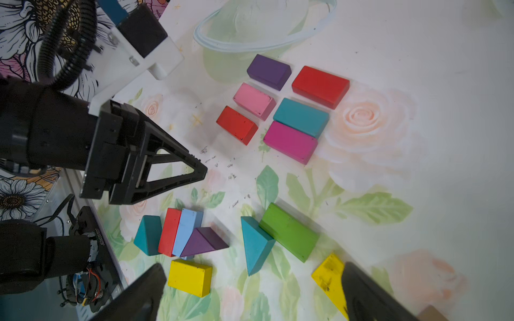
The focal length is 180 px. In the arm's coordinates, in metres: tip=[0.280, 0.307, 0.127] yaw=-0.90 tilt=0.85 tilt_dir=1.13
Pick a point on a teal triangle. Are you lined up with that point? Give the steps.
Teal triangle: pixel (256, 244)
Going straight down, the gripper lands at: (297, 247)
Gap right in the image ≈ -0.040 m
Gap up in the image ≈ 0.001 m
Image right, in the arm's axes = (cos(yaw), sin(yaw)) = (cos(-0.90), sin(-0.90)) = (0.622, -0.783)
Image up, in the arm's axes = (-sin(yaw), cos(yaw)) = (0.783, 0.622)
Move = gap right * image right + gap up * image up = -0.040 * (0.622, -0.783) + 0.001 * (0.783, 0.622) = (-0.024, 0.032) m
New position = tip + move = (0.280, 0.307) + (-0.024, 0.032) = (0.256, 0.339) m
Length of the move = sqrt((-0.024)^2 + 0.032^2) = 0.040 m
Lined up (within 0.02 m)? 0.040 >= 0.02, so no
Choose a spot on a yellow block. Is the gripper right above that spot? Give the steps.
Yellow block: pixel (329, 278)
Going straight down, the gripper lands at: (297, 247)
Gap right in the image ≈ 0.028 m
Gap up in the image ≈ -0.022 m
Image right, in the arm's axes = (cos(yaw), sin(yaw)) = (cos(-0.90), sin(-0.90)) = (0.622, -0.783)
Image up, in the arm's axes = (-sin(yaw), cos(yaw)) = (0.783, 0.622)
Move = gap right * image right + gap up * image up = 0.028 * (0.622, -0.783) + (-0.022) * (0.783, 0.622) = (0.000, -0.036) m
New position = tip + move = (0.280, 0.307) + (0.000, -0.036) = (0.280, 0.271) m
Length of the move = sqrt(0.000^2 + (-0.036)^2) = 0.036 m
Lined up (within 0.02 m)? 0.036 >= 0.02, so no
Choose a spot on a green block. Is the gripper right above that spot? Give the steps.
Green block: pixel (289, 230)
Going straight down, the gripper lands at: (297, 247)
Gap right in the image ≈ -0.007 m
Gap up in the image ≈ 0.015 m
Image right, in the arm's axes = (cos(yaw), sin(yaw)) = (cos(-0.90), sin(-0.90)) = (0.622, -0.783)
Image up, in the arm's axes = (-sin(yaw), cos(yaw)) = (0.783, 0.622)
Move = gap right * image right + gap up * image up = -0.007 * (0.622, -0.783) + 0.015 * (0.783, 0.622) = (0.007, 0.015) m
New position = tip + move = (0.280, 0.307) + (0.007, 0.015) = (0.287, 0.322) m
Length of the move = sqrt(0.007^2 + 0.015^2) = 0.017 m
Lined up (within 0.02 m)? 0.017 < 0.02, so yes
